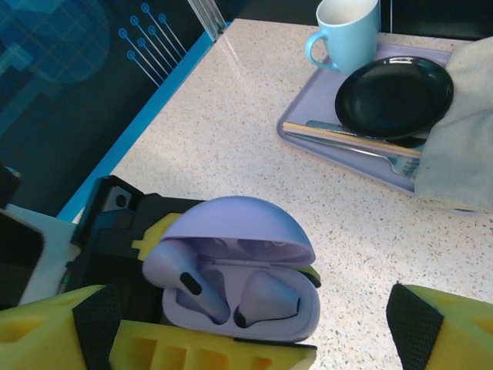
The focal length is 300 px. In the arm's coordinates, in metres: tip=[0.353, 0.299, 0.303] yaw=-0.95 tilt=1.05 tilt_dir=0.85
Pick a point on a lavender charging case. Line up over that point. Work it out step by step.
Lavender charging case: at (293, 328)
Going straight down, the gripper lands at: (252, 300)
Offset right in the picture ~ 0.012 m
Offset up in the picture ~ -0.009 m
Picture right, in the arm's axes = (cos(yaw), sin(yaw)) = (cos(-0.95), sin(-0.95)) = (0.582, -0.813)
Picture up, in the arm's axes = (-sin(yaw), cos(yaw)) = (0.813, 0.582)
Move = offset right * picture right + offset up * picture up = 0.012 * (0.582, -0.813) + (-0.009) * (0.813, 0.582) = (0.000, -0.015) m
Goal = tip + move = (0.353, 0.299) + (0.000, -0.015) = (0.353, 0.284) m
Length of the move = sqrt(0.000**2 + (-0.015)**2) = 0.015 m
Lined up already (within 0.02 m)? 0.015 < 0.02, so yes
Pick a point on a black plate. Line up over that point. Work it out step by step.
Black plate: at (393, 95)
Going straight down, the gripper lands at: (252, 300)
Offset right in the picture ~ 0.114 m
Offset up in the picture ~ 0.313 m
Picture right, in the arm's axes = (cos(yaw), sin(yaw)) = (cos(-0.95), sin(-0.95)) = (0.582, -0.813)
Picture up, in the arm's axes = (-sin(yaw), cos(yaw)) = (0.813, 0.582)
Move = offset right * picture right + offset up * picture up = 0.114 * (0.582, -0.813) + 0.313 * (0.813, 0.582) = (0.321, 0.089) m
Goal = tip + move = (0.353, 0.299) + (0.321, 0.089) = (0.674, 0.388) m
Length of the move = sqrt(0.321**2 + 0.089**2) = 0.333 m
Lined up already (within 0.02 m)? 0.333 >= 0.02, so no
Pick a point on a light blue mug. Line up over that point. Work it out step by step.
Light blue mug: at (347, 31)
Going straight down, the gripper lands at: (252, 300)
Offset right in the picture ~ 0.070 m
Offset up in the picture ~ 0.373 m
Picture right, in the arm's axes = (cos(yaw), sin(yaw)) = (cos(-0.95), sin(-0.95)) = (0.582, -0.813)
Picture up, in the arm's axes = (-sin(yaw), cos(yaw)) = (0.813, 0.582)
Move = offset right * picture right + offset up * picture up = 0.070 * (0.582, -0.813) + 0.373 * (0.813, 0.582) = (0.344, 0.160) m
Goal = tip + move = (0.353, 0.299) + (0.344, 0.160) = (0.697, 0.459) m
Length of the move = sqrt(0.344**2 + 0.160**2) = 0.379 m
Lined up already (within 0.02 m)? 0.379 >= 0.02, so no
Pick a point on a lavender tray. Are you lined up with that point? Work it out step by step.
Lavender tray: at (307, 142)
Going straight down, the gripper lands at: (252, 300)
Offset right in the picture ~ -0.017 m (as if seen from straight overhead; perspective puts the point's pixel right of the landing spot)
Offset up in the picture ~ 0.279 m
Picture right, in the arm's axes = (cos(yaw), sin(yaw)) = (cos(-0.95), sin(-0.95)) = (0.582, -0.813)
Picture up, in the arm's axes = (-sin(yaw), cos(yaw)) = (0.813, 0.582)
Move = offset right * picture right + offset up * picture up = -0.017 * (0.582, -0.813) + 0.279 * (0.813, 0.582) = (0.217, 0.176) m
Goal = tip + move = (0.353, 0.299) + (0.217, 0.176) = (0.570, 0.475) m
Length of the move = sqrt(0.217**2 + 0.176**2) = 0.279 m
Lined up (within 0.02 m)? 0.279 >= 0.02, so no
